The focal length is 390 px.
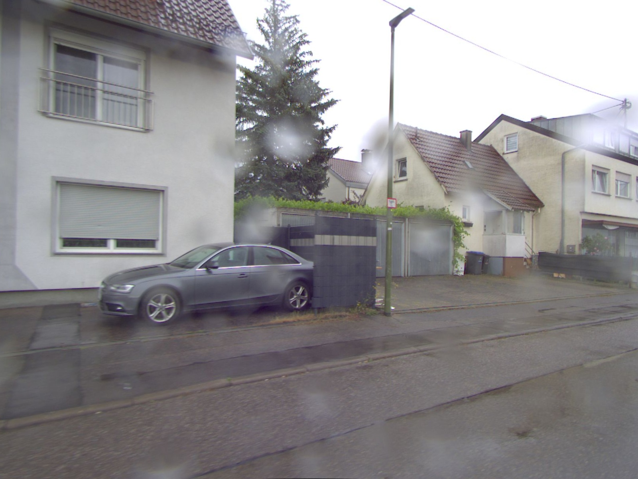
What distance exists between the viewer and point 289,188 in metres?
23.6

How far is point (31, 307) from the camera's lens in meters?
8.00

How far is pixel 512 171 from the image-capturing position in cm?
2364

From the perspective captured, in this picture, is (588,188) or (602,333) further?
(588,188)

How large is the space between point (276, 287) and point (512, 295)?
25.7ft

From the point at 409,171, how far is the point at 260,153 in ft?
31.7

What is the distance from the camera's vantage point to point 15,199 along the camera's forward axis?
7848mm

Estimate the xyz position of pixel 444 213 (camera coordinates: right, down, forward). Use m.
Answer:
(5.78, -1.13, 18.14)

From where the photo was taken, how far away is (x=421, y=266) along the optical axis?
16.9 metres

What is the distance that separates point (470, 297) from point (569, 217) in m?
13.8

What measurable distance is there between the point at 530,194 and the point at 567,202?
189 cm

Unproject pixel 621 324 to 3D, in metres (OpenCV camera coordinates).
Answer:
(6.39, 1.73, 8.40)

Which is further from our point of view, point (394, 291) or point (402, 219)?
point (402, 219)

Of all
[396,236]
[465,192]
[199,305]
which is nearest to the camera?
[199,305]

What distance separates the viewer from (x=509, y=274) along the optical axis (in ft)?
59.3

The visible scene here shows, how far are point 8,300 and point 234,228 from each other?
210 inches

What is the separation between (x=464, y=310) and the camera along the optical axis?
29.8 ft

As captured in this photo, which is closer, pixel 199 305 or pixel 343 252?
pixel 199 305

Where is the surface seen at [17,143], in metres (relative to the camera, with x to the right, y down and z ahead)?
(-6.08, -1.85, 7.83)

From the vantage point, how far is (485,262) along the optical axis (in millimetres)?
19643

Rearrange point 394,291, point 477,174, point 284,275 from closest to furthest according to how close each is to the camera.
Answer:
point 284,275
point 394,291
point 477,174

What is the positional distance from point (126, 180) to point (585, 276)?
70.9 feet

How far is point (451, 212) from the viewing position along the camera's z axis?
18083mm
